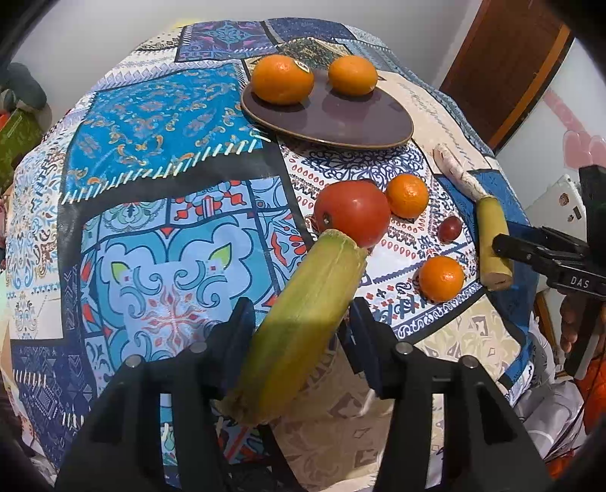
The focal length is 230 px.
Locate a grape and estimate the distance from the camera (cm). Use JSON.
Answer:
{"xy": [450, 229], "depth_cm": 16.6}

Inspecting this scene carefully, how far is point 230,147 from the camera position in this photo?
179mm

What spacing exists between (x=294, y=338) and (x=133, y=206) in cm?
15.5

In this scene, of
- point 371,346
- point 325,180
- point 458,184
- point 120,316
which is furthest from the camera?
point 458,184

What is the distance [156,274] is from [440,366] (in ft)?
0.507

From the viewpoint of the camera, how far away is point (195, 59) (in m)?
0.279

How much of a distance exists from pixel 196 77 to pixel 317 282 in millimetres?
353

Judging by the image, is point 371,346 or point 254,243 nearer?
point 371,346

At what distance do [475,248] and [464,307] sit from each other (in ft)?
0.235

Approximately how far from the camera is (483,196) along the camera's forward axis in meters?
0.208

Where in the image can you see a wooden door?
(508,64)

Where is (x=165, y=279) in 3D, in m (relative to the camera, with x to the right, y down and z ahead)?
(-0.085, 0.022, 0.123)

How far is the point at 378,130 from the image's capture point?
22.2cm

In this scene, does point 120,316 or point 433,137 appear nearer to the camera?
point 120,316

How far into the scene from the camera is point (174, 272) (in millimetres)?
127

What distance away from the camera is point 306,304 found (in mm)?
102

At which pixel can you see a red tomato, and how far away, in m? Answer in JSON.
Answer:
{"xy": [352, 212], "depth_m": 0.131}

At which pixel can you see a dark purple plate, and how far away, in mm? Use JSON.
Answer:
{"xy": [352, 121], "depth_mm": 227}

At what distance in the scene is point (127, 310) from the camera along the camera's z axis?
4.34 inches

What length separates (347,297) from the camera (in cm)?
11.3

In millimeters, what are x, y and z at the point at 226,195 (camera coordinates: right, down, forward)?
(-57, -36, 163)
